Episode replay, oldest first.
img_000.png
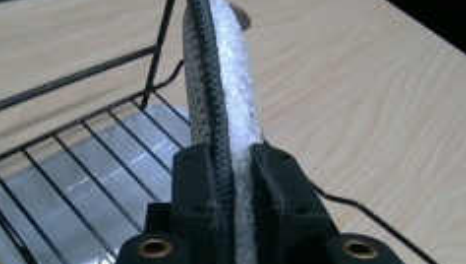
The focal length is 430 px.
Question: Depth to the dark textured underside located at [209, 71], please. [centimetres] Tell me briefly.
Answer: Looks like 13 cm.

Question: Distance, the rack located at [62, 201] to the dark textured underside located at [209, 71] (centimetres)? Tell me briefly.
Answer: approx 14 cm

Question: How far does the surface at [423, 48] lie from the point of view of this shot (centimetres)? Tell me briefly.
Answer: Roughly 51 cm.

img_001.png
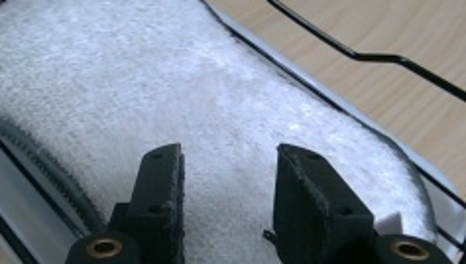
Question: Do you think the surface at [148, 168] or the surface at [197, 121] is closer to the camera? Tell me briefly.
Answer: Going with the surface at [148, 168].

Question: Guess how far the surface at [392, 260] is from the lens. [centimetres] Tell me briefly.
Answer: About 7 cm from the camera.

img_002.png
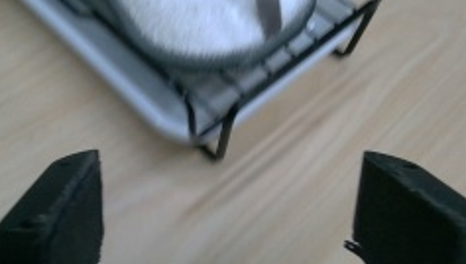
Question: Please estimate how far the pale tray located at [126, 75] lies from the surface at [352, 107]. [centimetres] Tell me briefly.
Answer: Close to 12 cm.

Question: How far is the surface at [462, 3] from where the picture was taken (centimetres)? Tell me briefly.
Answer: It's roughly 31 cm from the lens.

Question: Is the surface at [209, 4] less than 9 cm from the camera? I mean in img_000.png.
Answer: No.

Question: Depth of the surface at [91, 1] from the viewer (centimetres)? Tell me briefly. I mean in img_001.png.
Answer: It's roughly 15 cm from the lens.

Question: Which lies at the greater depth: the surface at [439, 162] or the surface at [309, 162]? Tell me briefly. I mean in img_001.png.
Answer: It would be the surface at [439, 162].

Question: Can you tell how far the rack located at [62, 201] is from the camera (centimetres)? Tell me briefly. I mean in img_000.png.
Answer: About 22 cm from the camera.

